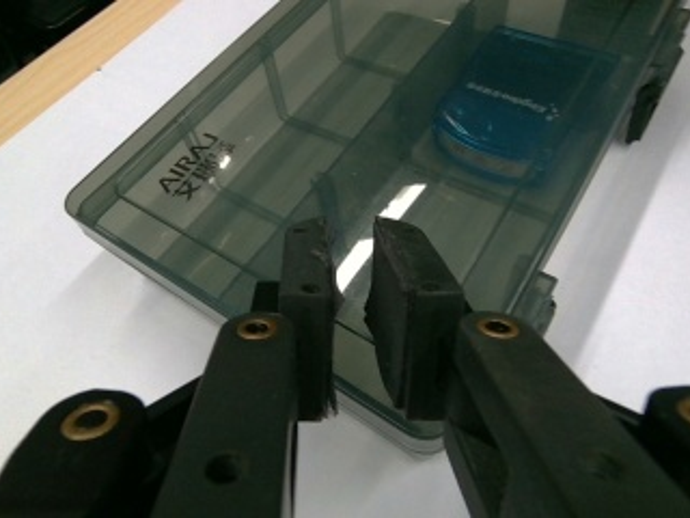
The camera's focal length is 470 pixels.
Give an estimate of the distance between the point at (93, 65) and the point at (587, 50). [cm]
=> 30.0
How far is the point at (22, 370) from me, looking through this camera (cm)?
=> 16.8
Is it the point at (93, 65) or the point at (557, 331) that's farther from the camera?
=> point at (93, 65)
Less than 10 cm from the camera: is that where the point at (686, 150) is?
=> Nope
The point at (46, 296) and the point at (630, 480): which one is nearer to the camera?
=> point at (630, 480)
